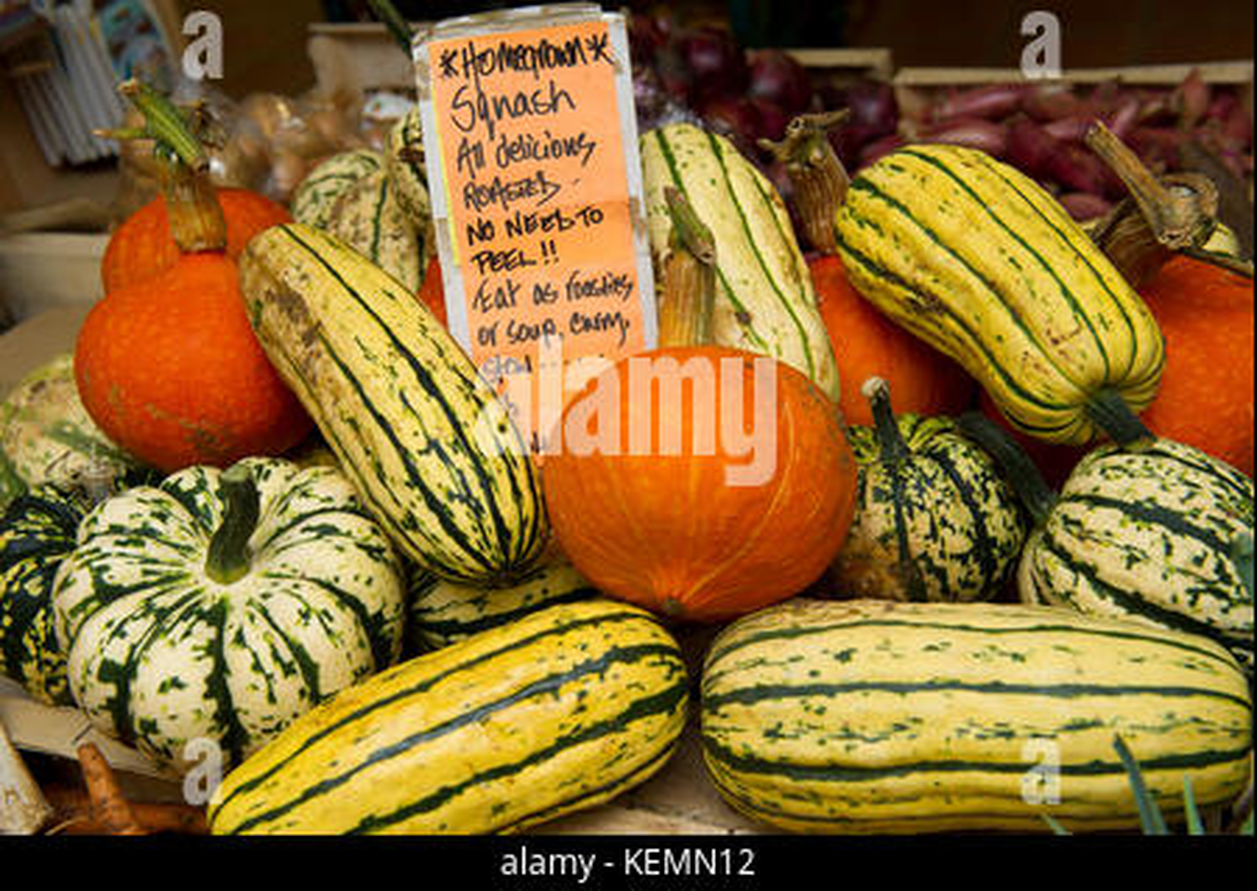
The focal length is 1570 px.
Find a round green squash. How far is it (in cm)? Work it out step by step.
Pixel: (224, 604)
Endpoints: (68, 660), (392, 548)
Size in the image = sqrt((392 - 68)**2 + (660 - 548)**2) = 343 px
Real size ~ 13.2 cm
Depth = focal length * real size / size in the image = 1570 * 13.2 / 343 = 60.4 cm
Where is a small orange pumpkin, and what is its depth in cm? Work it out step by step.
Pixel: (699, 467)
Endpoints: (671, 194), (722, 618)
Size in the image = sqrt((722 - 671)**2 + (618 - 194)**2) = 427 px
Real size ~ 15.9 cm
Depth = focal length * real size / size in the image = 1570 * 15.9 / 427 = 58.5 cm
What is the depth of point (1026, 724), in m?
0.542
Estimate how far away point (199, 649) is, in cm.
59.0
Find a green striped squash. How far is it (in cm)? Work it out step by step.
Pixel: (479, 735)
Endpoints: (210, 814), (685, 674)
Size in the image = sqrt((685 - 210)**2 + (814 - 674)**2) = 495 px
Real size ~ 17.8 cm
Depth = focal length * real size / size in the image = 1570 * 17.8 / 495 = 56.5 cm
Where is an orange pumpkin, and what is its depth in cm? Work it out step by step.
Pixel: (185, 339)
Endpoints: (155, 93), (196, 462)
Size in the image = sqrt((196 - 155)**2 + (462 - 93)**2) = 371 px
Real size ~ 16.4 cm
Depth = focal length * real size / size in the image = 1570 * 16.4 / 371 = 69.4 cm
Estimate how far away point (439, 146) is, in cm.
69.7
